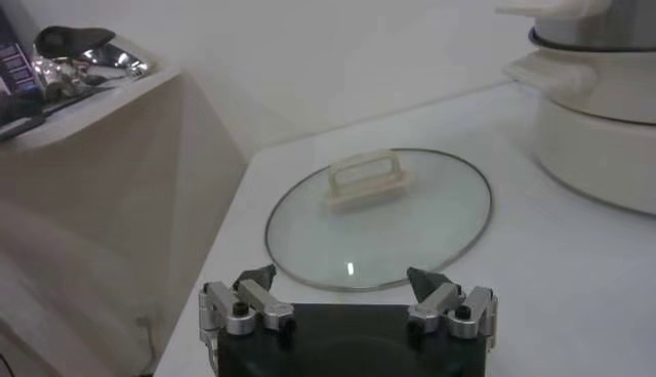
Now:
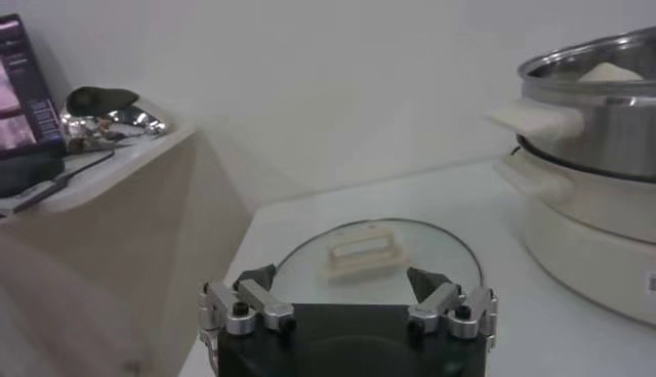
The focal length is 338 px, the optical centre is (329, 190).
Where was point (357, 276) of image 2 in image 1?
[361, 204]
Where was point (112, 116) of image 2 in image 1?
[89, 57]
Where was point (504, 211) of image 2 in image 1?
[512, 132]
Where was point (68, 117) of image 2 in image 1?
[41, 63]
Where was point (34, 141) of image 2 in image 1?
[8, 93]
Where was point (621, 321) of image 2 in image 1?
[640, 220]
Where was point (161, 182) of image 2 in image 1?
[151, 132]
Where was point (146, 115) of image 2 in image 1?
[126, 55]
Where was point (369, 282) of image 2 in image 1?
[374, 208]
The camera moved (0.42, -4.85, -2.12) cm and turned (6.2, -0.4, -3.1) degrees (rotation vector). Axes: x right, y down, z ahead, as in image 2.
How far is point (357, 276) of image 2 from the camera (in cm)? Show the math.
Match in image 1: (361, 204)
Lens distortion: small
With the camera's turn undone = (361, 204) rotated by (-6.2, 0.4, 3.1) degrees = (362, 243)
Parallax in y = 243 - 276 = -33 px
Pixels from centre = 243 - 190 = 53 px
Depth = (focal length * move down - pixels from centre * move ahead) / parallax = (338 * (-4.85) - 53 * (-2.12)) / (-33) = (-1639.3 - (-112.36)) / (-33) = -1526.94 / (-33) = 46.3 cm
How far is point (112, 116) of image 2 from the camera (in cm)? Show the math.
Match in image 1: (89, 57)
Lens distortion: small
With the camera's turn undone = (89, 57) rotated by (-6.2, 0.4, 3.1) degrees = (108, 86)
Parallax in y = 86 - 116 = -30 px
Pixels from centre = 86 - 190 = -104 px
Depth = (focal length * move down - pixels from centre * move ahead) / parallax = (338 * (-4.85) - (-104) * (-2.12)) / (-30) = (-1639.3 - 220.48) / (-30) = -1859.78 / (-30) = 62.0 cm
